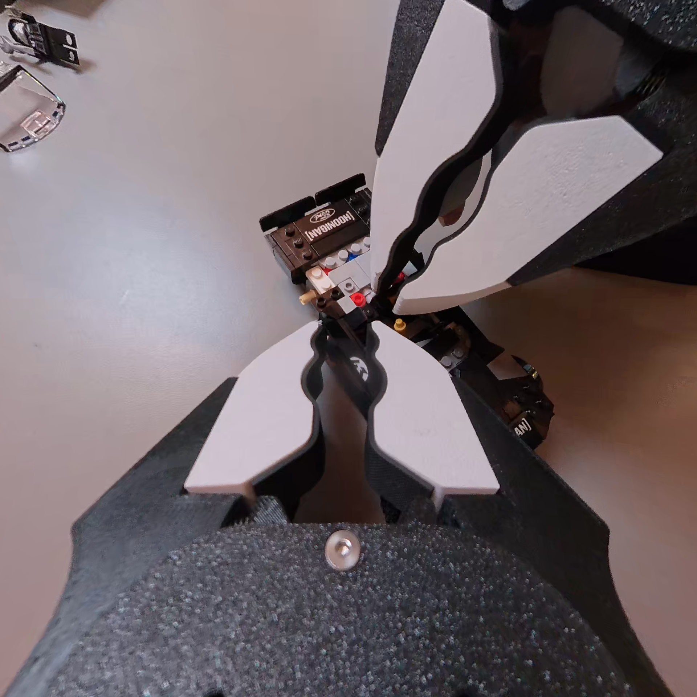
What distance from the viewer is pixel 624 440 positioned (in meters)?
0.162

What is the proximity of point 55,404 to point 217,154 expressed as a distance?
169 mm

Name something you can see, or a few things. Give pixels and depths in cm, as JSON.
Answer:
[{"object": "lego car", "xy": [331, 241], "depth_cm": 14.9}]

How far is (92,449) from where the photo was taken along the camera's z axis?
130 mm

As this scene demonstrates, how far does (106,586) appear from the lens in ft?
0.156

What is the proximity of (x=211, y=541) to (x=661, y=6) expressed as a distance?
123mm

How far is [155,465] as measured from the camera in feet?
0.217

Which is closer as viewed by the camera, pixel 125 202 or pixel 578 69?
pixel 578 69

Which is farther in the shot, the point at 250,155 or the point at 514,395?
the point at 250,155

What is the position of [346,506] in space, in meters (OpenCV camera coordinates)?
(-0.001, 0.073, 0.135)

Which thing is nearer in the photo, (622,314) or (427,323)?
(427,323)

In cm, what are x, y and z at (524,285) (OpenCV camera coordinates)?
(11.3, -4.0, 18.7)

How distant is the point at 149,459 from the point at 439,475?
66mm

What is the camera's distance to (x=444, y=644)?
0.131 feet

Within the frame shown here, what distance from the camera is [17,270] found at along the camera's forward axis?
15.0cm

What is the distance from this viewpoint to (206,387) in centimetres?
14.4

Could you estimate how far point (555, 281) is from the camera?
0.627 ft

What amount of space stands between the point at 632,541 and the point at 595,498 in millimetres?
24
